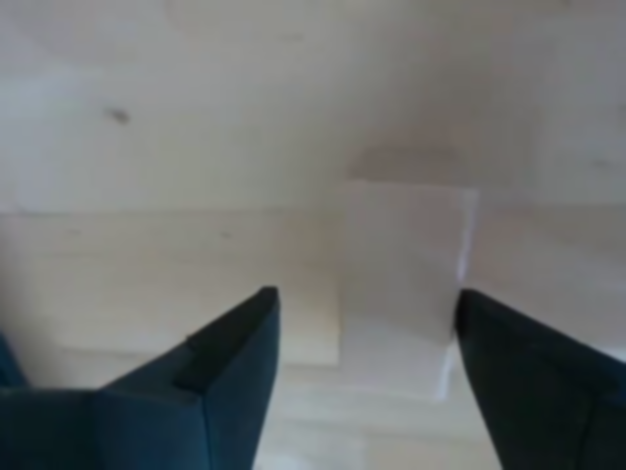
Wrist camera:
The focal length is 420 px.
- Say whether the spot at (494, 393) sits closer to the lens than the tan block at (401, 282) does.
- yep
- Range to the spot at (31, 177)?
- 160 mm
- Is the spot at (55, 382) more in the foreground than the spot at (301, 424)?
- nope
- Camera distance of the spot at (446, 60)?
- 108 mm
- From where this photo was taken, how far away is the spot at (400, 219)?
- 99 mm
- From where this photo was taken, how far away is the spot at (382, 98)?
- 115 mm
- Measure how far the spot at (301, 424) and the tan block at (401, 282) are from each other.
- 101 mm
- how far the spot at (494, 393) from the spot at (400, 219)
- 42 mm
